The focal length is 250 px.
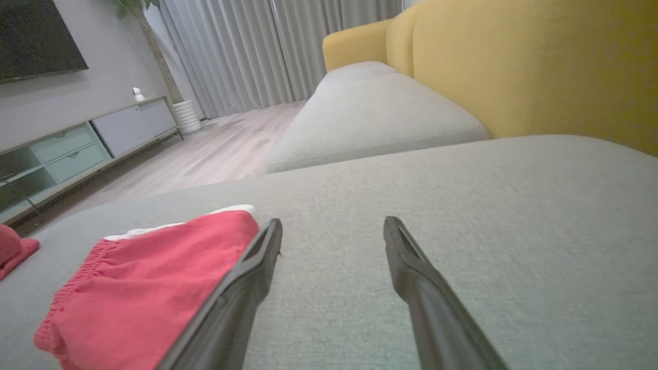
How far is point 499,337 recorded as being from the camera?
0.491 feet

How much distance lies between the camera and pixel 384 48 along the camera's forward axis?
7.864ft

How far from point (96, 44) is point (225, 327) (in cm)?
348.1

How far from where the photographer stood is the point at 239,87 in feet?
11.665

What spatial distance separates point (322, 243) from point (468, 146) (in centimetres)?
29.9

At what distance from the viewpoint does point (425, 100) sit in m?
0.725

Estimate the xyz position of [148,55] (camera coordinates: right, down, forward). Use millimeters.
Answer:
(-2119, -1758, 2873)

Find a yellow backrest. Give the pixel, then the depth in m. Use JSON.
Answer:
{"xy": [540, 66], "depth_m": 0.434}

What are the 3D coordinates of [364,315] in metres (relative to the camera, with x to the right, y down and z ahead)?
(0.025, 0.078, 0.178)

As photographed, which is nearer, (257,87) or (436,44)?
(436,44)

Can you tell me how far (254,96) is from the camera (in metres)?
3.605

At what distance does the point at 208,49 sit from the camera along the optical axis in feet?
10.909

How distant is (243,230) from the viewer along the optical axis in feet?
0.767

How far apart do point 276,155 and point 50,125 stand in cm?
239.4

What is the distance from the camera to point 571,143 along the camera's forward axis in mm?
347

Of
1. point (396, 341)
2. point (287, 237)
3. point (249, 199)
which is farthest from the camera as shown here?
point (249, 199)

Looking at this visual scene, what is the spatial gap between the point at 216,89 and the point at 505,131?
3.945 m

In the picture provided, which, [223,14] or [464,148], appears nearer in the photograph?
[464,148]
